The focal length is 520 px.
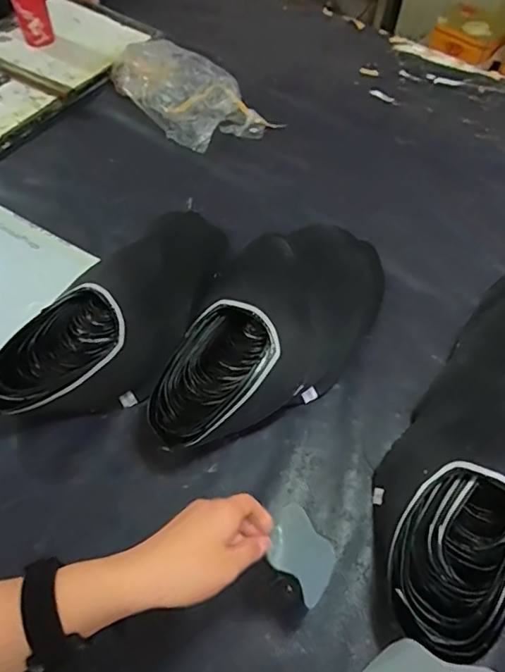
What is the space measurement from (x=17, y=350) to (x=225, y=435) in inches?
9.72

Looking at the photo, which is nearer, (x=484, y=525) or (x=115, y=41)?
(x=484, y=525)

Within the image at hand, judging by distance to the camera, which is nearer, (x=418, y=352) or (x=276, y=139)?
(x=418, y=352)

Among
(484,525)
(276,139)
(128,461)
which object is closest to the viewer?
(484,525)

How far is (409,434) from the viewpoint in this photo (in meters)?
0.530

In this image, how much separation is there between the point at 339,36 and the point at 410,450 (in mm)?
926

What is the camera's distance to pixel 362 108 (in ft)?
3.123

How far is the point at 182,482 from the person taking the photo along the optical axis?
55.0 cm

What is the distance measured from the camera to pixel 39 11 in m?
0.933

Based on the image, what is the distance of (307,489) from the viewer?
1.802 ft

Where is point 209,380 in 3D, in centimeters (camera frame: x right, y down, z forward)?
(-4.5, 4.7, 54.6)

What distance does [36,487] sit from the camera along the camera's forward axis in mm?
549

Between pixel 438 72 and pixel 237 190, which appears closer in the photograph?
pixel 237 190

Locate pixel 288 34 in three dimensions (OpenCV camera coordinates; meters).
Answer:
(0.073, -0.608, 1.040)

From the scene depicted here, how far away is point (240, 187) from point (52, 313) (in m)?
0.382

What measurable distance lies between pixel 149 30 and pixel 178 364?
2.641 ft

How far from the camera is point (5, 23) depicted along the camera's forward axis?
1017 mm

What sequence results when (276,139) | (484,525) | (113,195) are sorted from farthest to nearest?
(276,139) > (113,195) > (484,525)

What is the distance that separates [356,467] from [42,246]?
1.720ft

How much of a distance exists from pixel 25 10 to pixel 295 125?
1.703ft

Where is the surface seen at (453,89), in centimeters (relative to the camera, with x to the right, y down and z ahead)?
(38.5, -47.4, 99.1)

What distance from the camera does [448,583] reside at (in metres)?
0.446

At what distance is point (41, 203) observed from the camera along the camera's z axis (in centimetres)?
80.6
